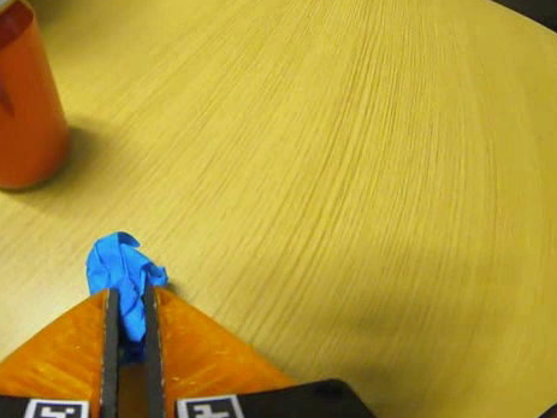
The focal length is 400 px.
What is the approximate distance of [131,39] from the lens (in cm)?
28.5

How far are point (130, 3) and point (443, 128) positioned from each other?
317mm

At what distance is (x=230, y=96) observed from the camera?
262 millimetres

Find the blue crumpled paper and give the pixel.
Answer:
(123, 269)

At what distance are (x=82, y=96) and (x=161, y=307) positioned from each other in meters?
0.189

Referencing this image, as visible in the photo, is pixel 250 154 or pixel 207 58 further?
pixel 207 58

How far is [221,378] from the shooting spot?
3.77 inches

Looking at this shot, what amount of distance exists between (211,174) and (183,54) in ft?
0.437

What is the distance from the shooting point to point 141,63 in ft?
0.880

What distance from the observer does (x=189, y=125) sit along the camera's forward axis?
9.39 inches

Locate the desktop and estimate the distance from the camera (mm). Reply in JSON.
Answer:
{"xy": [347, 86], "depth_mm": 292}

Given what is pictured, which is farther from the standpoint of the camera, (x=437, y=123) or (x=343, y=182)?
(x=437, y=123)

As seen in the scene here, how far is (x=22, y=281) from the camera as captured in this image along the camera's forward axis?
160mm

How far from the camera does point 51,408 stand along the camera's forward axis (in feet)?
0.213

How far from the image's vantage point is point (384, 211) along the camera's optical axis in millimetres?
229

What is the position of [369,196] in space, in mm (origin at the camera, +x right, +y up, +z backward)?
(55, 7, -233)

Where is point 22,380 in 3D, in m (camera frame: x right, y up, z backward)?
(-0.058, -0.053, -0.076)

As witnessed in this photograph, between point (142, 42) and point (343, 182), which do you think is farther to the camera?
point (142, 42)

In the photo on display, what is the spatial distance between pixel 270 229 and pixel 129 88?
0.492 feet
